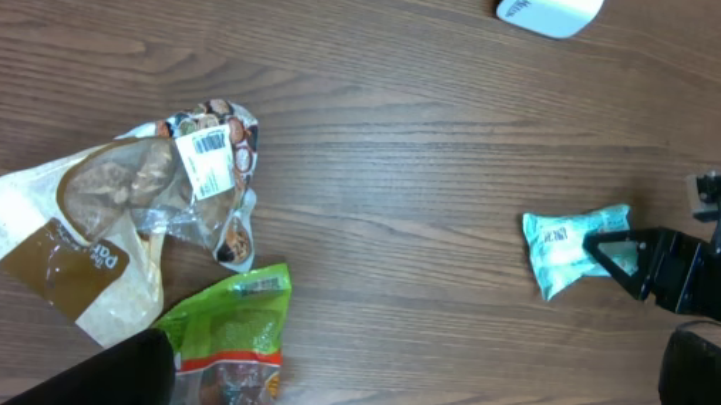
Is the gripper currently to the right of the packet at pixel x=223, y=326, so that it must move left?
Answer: Yes
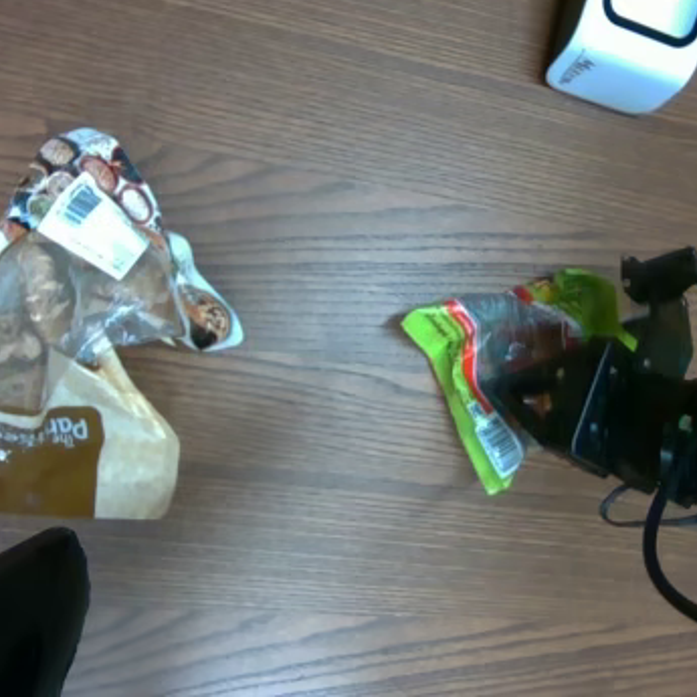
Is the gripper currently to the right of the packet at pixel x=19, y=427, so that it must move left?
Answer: Yes
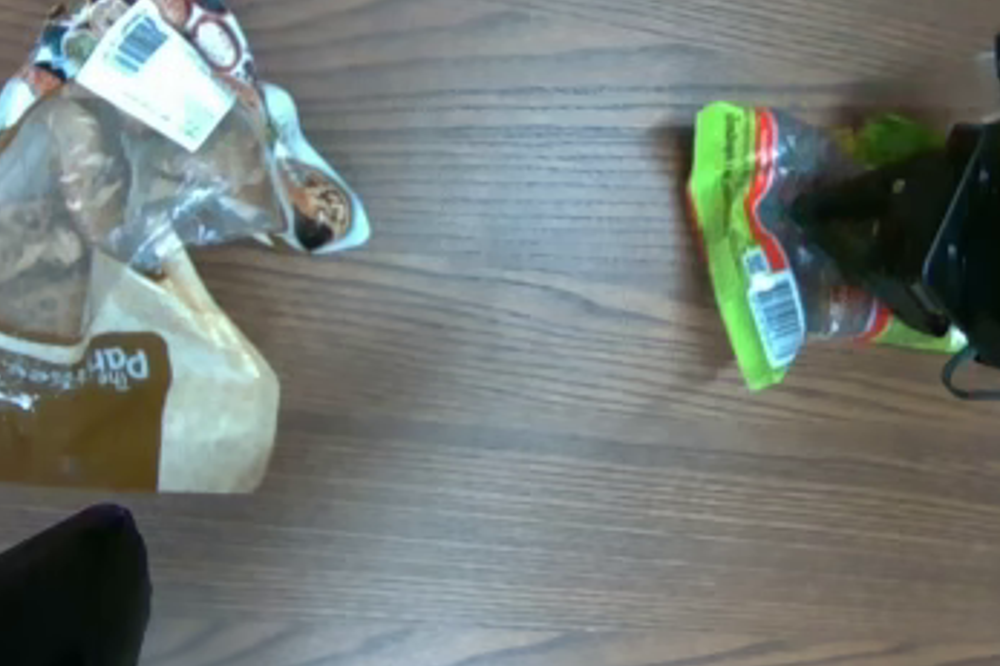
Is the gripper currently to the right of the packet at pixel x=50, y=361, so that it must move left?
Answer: Yes
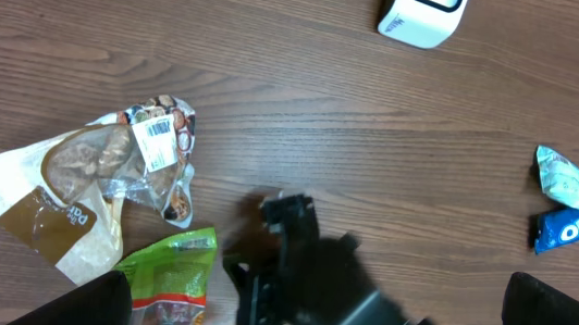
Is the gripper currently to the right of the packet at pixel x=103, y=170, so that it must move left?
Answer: Yes
